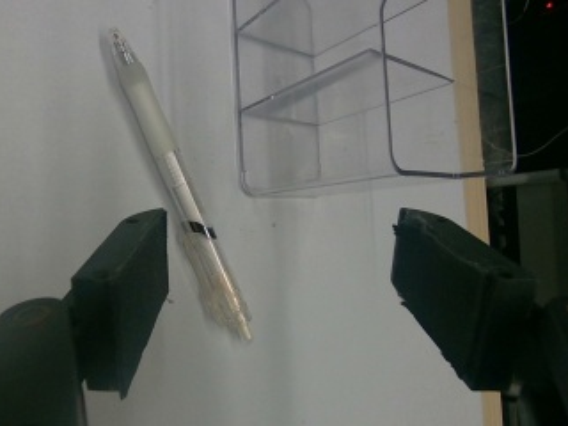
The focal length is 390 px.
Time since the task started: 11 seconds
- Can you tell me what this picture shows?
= A pair of dark gripper jaws is open above a pale tabletop with a translucent pen and a clear plastic organizer on it.
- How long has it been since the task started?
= It has been 11 seconds since the task started.
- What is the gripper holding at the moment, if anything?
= Nothing at all
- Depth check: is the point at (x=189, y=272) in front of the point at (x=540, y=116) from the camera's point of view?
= Yes.
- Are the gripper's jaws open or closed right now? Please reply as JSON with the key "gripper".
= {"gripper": "open"}
